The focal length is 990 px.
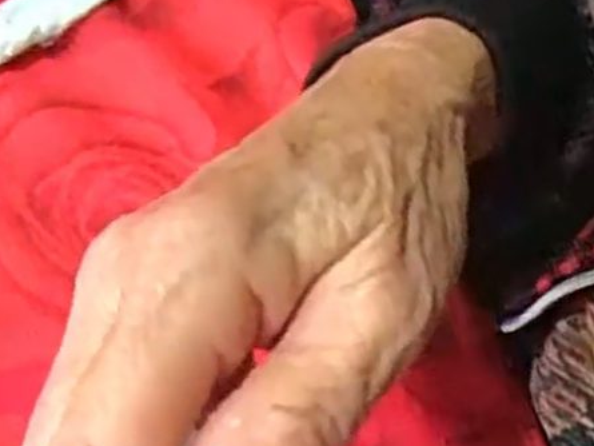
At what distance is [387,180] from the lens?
0.188m

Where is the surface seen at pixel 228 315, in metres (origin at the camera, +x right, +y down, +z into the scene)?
(-0.012, 0.016, 0.168)

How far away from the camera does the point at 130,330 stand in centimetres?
16.5

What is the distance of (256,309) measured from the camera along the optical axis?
173 mm

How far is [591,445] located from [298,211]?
0.122m

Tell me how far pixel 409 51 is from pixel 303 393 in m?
0.088

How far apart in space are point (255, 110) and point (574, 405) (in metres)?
0.129

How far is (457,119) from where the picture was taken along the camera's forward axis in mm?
215

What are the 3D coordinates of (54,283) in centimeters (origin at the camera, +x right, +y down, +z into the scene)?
(-7.0, 1.7, 27.9)

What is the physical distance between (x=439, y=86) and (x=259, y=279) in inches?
2.70

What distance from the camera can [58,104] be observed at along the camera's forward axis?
0.305 metres

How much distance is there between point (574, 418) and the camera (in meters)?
0.260

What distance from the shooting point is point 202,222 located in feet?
0.561

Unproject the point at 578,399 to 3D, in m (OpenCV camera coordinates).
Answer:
(0.071, 0.045, 0.260)

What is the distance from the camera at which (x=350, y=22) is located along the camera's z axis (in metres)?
0.344

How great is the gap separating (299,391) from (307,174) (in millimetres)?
41

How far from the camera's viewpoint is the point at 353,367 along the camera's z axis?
0.567ft
